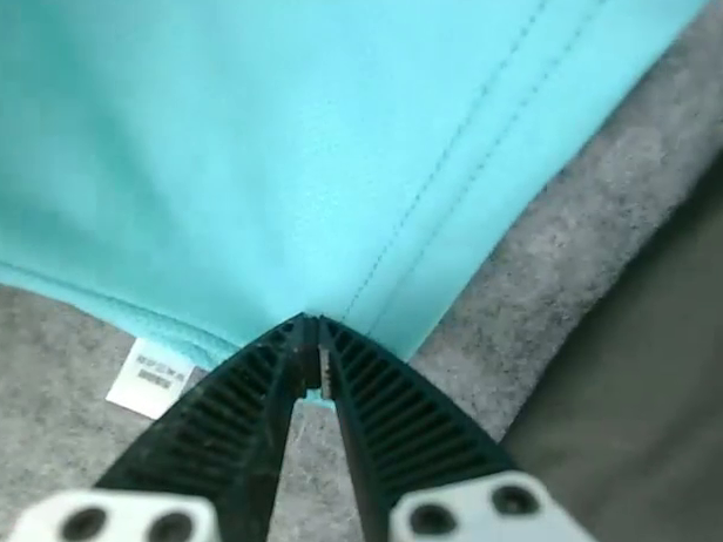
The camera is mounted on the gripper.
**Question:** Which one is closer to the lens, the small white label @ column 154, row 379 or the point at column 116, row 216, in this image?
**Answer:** point at column 116, row 216

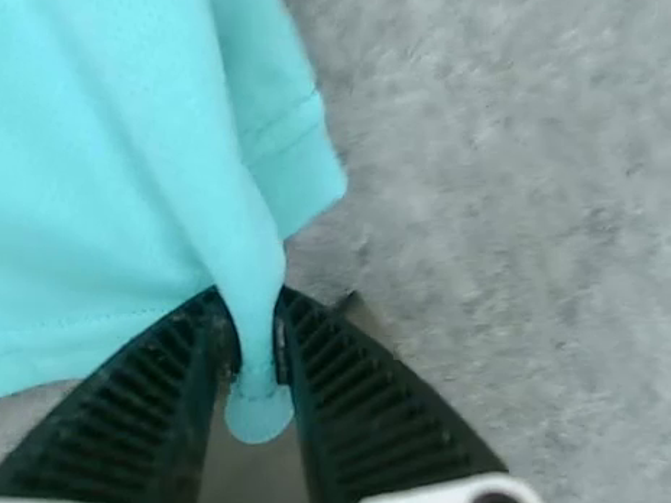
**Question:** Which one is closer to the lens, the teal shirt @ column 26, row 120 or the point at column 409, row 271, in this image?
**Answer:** teal shirt @ column 26, row 120

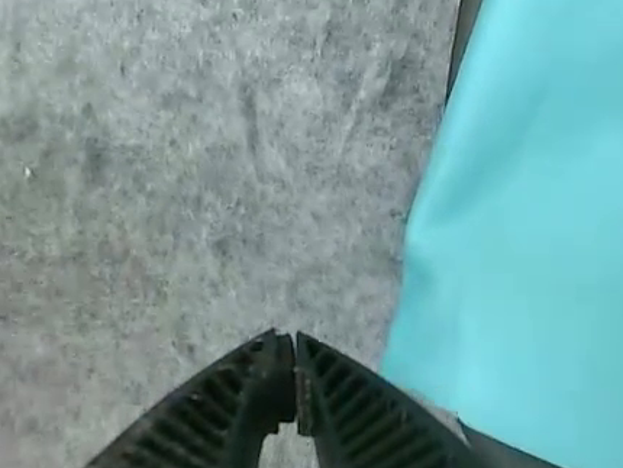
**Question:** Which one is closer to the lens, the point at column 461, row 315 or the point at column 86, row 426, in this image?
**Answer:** point at column 461, row 315

